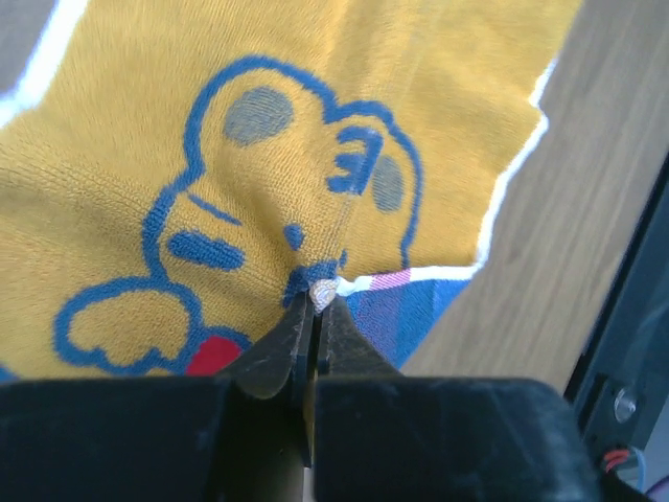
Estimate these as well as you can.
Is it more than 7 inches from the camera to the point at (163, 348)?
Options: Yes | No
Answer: No
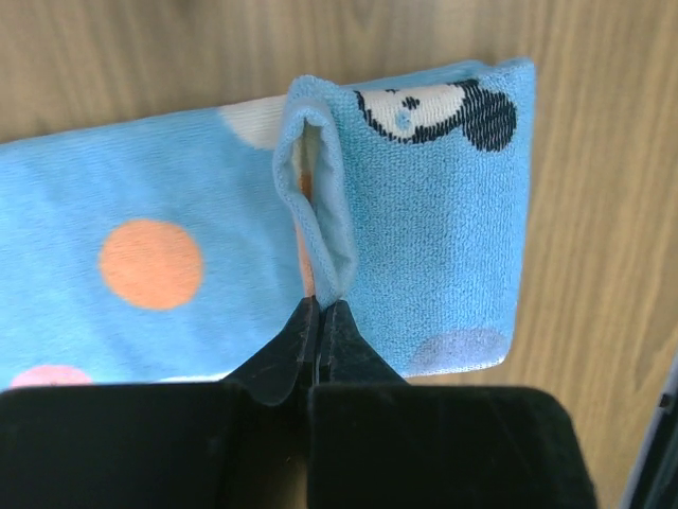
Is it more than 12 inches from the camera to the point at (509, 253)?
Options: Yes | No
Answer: No
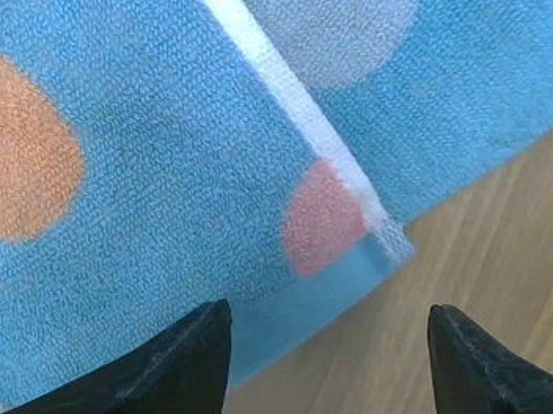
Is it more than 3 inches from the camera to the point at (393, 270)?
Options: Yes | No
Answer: Yes
